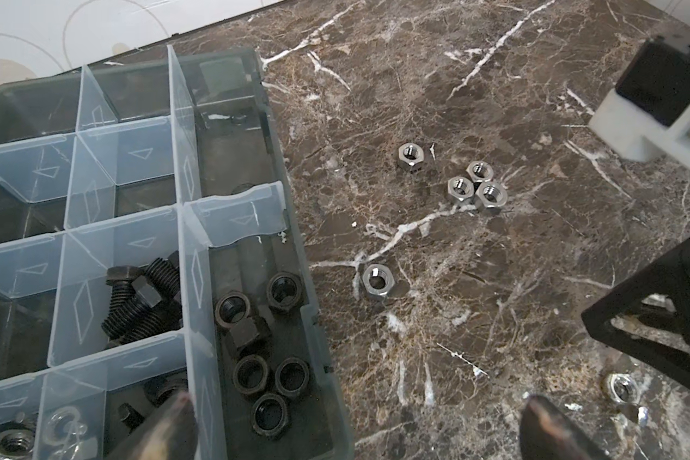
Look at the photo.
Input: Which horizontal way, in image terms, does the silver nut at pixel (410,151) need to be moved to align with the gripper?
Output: left
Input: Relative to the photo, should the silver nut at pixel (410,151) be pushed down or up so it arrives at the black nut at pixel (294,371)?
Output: down
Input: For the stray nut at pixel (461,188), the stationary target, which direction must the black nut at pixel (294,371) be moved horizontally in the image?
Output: right
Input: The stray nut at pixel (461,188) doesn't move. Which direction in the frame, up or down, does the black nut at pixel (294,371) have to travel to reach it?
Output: up
